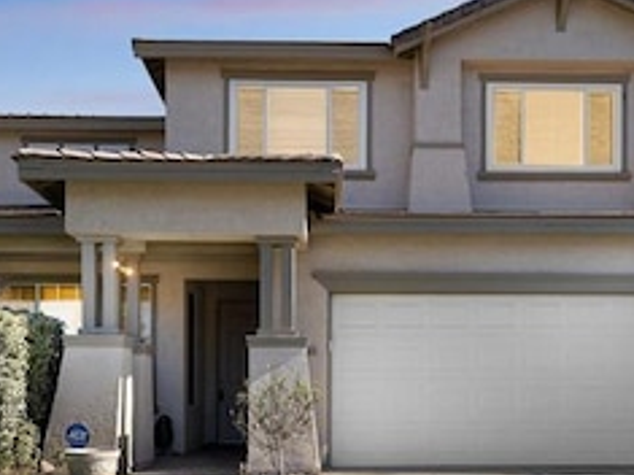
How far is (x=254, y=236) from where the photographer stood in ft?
38.3

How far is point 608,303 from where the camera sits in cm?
1299

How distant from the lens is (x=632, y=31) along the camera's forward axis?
49.3 ft

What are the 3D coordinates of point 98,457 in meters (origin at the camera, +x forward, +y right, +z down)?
(9.41, -2.31, 2.33)

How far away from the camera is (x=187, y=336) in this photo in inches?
580

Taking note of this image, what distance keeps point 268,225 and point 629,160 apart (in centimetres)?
645

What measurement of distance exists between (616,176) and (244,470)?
7.67 m

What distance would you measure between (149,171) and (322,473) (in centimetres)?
452

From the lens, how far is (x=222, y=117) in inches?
581

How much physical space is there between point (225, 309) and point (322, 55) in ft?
14.7

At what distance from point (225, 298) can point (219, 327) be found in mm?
522

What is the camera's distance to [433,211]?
13.8 m

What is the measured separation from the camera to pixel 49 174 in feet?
37.5

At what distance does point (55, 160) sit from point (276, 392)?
3.92 meters

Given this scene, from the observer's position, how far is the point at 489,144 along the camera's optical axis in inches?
576

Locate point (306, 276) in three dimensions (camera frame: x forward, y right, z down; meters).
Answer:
(12.84, -0.15, 0.58)

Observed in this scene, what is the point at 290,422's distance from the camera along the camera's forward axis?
11093 millimetres

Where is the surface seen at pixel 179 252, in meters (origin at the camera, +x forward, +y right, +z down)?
(14.47, -2.17, 0.27)
